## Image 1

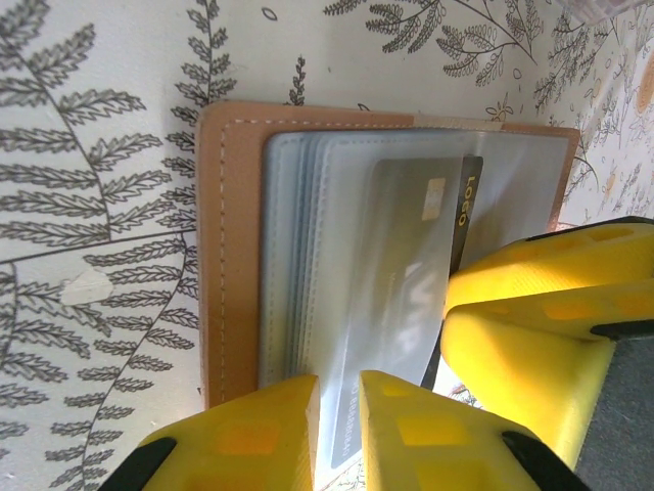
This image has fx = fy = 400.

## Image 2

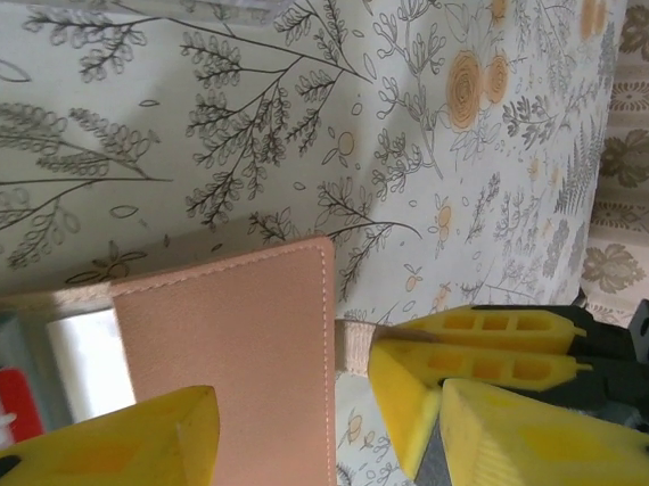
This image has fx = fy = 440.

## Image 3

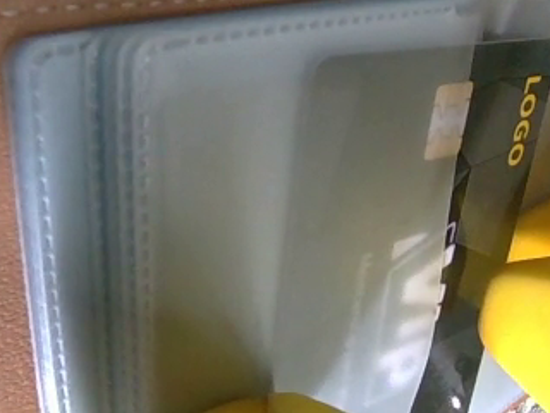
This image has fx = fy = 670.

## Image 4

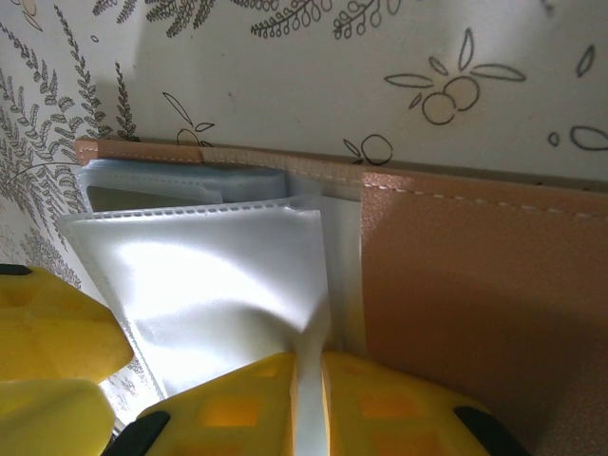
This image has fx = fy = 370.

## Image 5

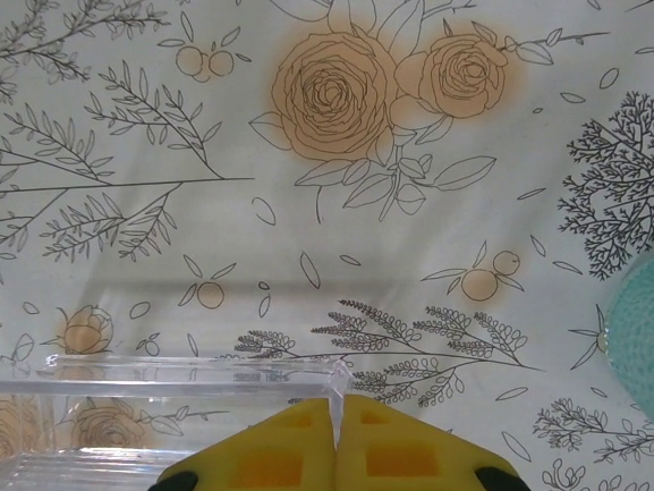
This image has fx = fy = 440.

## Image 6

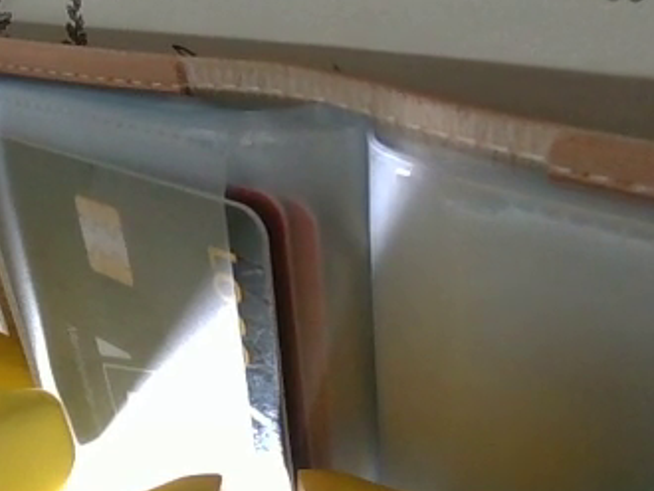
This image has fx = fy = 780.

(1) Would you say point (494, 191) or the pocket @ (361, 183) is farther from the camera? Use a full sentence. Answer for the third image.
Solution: When point (494, 191) and the pocket @ (361, 183) are compared by camera distance, the farther is point (494, 191).
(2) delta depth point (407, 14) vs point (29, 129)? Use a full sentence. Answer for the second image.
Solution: The difference in camera distance, point (407, 14) minus point (29, 129), is 8.8 cm.
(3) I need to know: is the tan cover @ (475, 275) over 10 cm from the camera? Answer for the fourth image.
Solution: no
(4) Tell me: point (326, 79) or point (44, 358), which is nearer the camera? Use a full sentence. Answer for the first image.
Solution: Checking point (326, 79) against point (44, 358), the one with less depth is point (44, 358).
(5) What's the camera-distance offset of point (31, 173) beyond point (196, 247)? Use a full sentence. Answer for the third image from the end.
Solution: Point (31, 173) is farther from the camera than point (196, 247) by 8.0 cm.
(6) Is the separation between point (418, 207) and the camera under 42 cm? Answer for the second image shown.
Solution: yes
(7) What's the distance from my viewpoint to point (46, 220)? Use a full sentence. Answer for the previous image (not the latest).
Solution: Relative to the camera, point (46, 220) sits at a depth of 15.2 cm.
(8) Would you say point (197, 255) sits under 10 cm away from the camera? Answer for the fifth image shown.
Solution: no
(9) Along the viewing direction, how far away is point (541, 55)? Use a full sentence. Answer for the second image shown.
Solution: Point (541, 55) has a depth from the camera of 29.9 cm.
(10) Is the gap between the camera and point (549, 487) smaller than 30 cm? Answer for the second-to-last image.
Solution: yes
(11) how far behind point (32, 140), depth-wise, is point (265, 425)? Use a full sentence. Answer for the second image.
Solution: From the viewpoint, point (265, 425) is farther than point (32, 140) by approximately 4.4 cm.
